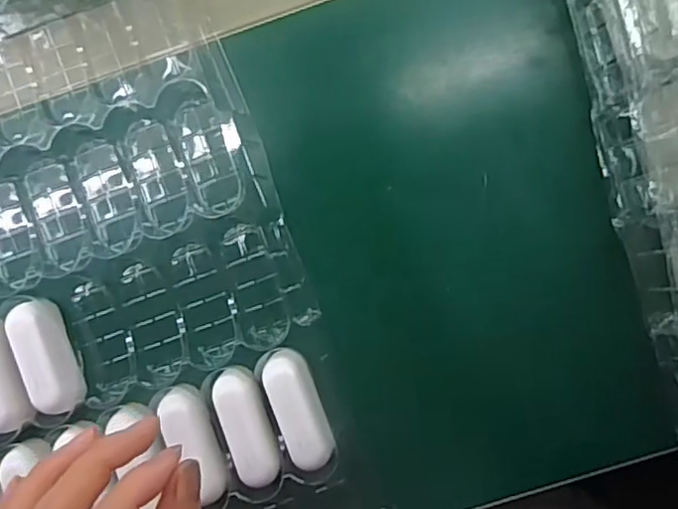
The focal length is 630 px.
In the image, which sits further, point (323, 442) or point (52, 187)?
point (52, 187)

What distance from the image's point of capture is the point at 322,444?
328 mm

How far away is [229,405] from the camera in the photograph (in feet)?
1.090

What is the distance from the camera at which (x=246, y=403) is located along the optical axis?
0.333 m

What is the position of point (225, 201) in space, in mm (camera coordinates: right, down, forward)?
(-65, -30, 360)

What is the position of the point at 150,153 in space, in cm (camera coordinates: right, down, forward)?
(-10.9, -5.7, 36.1)

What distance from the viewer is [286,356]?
0.338 meters

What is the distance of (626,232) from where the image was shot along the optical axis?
13.55 inches

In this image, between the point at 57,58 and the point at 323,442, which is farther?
the point at 57,58

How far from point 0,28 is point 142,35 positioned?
0.082 metres

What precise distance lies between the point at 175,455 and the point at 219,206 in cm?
15.7

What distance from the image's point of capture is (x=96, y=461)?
0.789 feet

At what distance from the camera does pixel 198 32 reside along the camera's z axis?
1.193 ft

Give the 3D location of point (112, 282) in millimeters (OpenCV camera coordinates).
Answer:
(-130, 17, 359)

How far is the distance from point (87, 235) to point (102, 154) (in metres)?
0.047

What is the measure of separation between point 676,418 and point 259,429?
0.752ft

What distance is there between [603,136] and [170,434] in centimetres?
28.2

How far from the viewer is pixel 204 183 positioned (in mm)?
360

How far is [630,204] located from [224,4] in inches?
9.90

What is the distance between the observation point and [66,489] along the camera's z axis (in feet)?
0.763
